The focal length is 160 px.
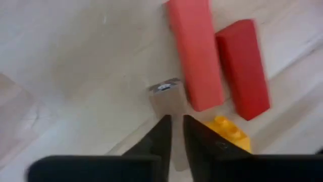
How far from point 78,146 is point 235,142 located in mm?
114

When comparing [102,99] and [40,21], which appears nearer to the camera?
[40,21]

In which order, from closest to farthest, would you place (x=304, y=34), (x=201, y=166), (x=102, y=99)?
(x=201, y=166)
(x=102, y=99)
(x=304, y=34)

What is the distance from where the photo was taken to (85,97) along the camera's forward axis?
109 millimetres

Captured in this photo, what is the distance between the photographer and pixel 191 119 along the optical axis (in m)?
0.098

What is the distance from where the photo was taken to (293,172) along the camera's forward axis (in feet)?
0.115

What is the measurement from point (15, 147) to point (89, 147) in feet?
0.153

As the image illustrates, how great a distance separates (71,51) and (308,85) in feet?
0.674

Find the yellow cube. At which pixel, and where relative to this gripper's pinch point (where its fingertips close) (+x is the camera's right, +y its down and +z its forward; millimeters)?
[228,134], offset (37, 11, 9)

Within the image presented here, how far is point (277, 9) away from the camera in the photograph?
0.120 m

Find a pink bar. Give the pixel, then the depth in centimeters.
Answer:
[194, 56], 10.0 centimeters

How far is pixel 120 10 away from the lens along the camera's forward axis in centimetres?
9.5

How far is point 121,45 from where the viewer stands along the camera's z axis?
0.102m

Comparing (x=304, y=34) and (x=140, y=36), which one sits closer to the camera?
(x=140, y=36)

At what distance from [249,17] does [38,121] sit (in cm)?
16.2

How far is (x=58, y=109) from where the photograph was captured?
107mm

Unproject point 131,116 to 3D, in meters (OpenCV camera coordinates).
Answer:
(-0.024, 0.018, 0.122)

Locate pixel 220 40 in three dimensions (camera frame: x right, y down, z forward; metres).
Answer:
(0.038, -0.034, 0.108)

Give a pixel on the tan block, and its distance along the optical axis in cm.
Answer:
(165, 96), 10.9 cm

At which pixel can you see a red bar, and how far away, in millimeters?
(242,68), 116 millimeters

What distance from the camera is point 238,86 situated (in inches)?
4.74
